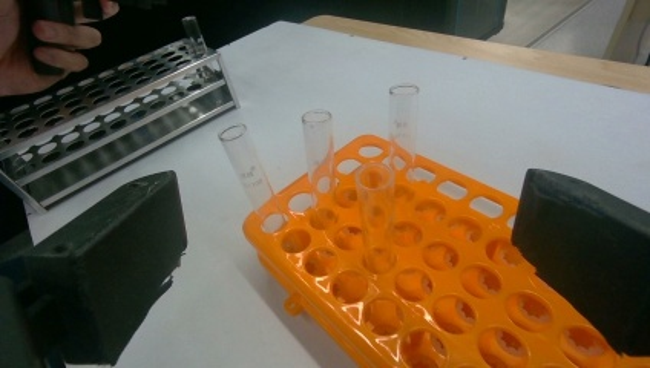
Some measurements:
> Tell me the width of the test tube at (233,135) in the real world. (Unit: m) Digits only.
0.013
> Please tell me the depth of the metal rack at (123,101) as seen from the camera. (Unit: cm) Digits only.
34.1
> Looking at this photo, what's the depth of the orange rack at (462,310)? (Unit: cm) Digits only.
15.6
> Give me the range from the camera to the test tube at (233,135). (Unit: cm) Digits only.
16.7
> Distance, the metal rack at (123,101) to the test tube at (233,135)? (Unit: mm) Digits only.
244
